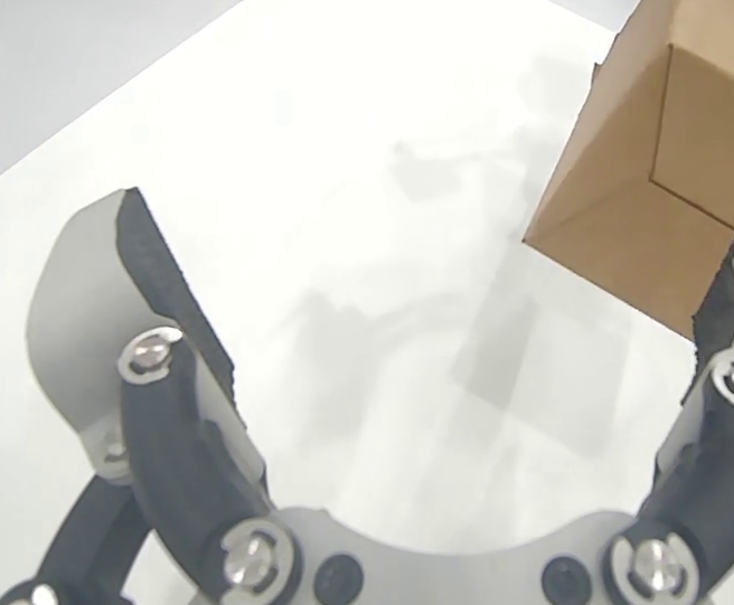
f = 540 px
the point at (313, 148) z distance from camera	345 mm
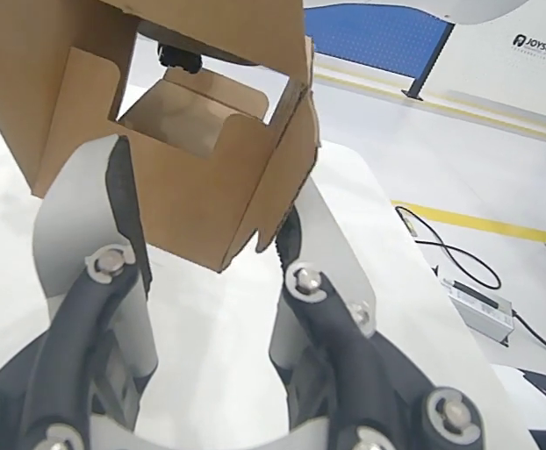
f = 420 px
the point at (378, 229) z distance from camera	521 mm
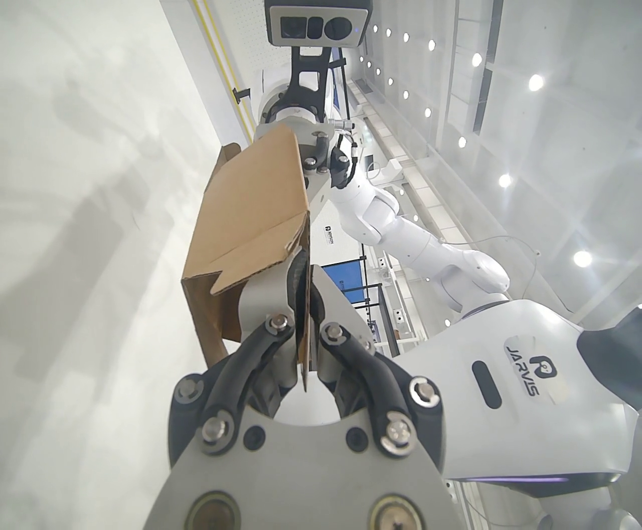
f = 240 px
the point at (224, 59) z distance from camera	2263 mm
